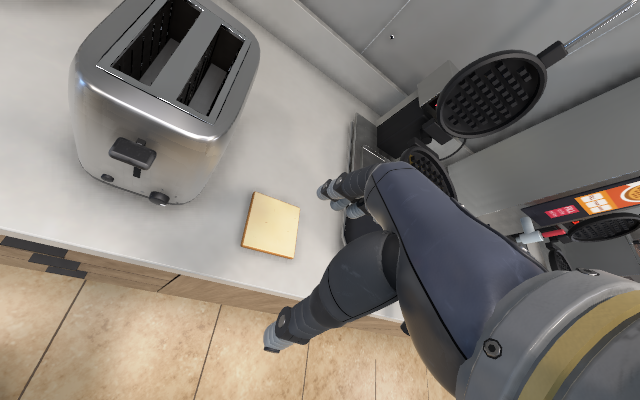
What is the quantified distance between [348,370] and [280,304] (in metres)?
0.970

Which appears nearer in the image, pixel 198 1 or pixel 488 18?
pixel 198 1

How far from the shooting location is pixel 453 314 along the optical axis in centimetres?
6.6

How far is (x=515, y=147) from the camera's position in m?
0.824

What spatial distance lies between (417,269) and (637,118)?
94.0cm

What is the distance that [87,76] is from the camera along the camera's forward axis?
8.47 inches

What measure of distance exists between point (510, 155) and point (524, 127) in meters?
0.118

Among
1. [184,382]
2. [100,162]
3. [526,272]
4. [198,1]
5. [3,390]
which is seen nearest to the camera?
[526,272]

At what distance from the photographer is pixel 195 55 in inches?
11.26

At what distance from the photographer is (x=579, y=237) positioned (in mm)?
1000

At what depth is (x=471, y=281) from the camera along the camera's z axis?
0.068m

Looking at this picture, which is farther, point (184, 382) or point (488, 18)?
point (184, 382)

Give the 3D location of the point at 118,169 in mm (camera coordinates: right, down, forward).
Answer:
(-238, -36, 298)

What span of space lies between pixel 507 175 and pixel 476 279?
3.077ft

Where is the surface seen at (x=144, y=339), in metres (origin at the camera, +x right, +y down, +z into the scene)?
(-0.693, 0.551, 0.996)

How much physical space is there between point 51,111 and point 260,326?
1200 mm

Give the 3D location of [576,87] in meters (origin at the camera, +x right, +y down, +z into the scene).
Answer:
(0.724, -0.317, 0.711)

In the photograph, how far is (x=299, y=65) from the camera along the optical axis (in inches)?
27.03

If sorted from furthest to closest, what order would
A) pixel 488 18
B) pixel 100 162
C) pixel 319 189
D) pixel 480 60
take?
1. pixel 488 18
2. pixel 480 60
3. pixel 100 162
4. pixel 319 189

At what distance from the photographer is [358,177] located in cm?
15.7

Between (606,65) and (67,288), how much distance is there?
181.5 cm

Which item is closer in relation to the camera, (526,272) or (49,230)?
(526,272)

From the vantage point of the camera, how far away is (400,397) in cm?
161.3
